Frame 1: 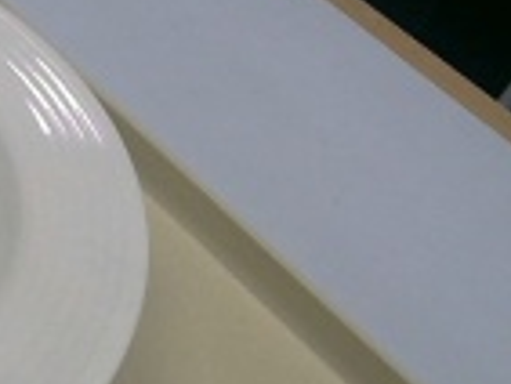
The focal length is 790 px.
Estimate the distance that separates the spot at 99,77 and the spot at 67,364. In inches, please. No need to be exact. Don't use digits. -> Seven inches
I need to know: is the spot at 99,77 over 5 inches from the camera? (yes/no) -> Yes
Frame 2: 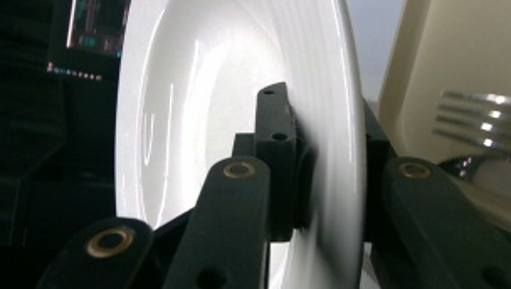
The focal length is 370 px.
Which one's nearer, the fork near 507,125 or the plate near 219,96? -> The fork
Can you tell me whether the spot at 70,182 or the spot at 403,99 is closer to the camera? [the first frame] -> The spot at 70,182
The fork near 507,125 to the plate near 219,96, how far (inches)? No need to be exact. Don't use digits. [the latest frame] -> Five inches
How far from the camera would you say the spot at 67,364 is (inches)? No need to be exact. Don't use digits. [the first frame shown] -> Six inches
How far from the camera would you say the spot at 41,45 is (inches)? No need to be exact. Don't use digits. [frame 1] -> Nine inches
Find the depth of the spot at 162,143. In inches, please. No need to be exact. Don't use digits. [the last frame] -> Nine inches
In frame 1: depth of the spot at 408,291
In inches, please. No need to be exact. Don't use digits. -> Eleven inches
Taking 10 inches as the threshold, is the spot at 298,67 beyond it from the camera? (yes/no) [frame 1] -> Yes
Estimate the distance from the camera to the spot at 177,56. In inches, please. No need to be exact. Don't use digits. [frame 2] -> Eight inches
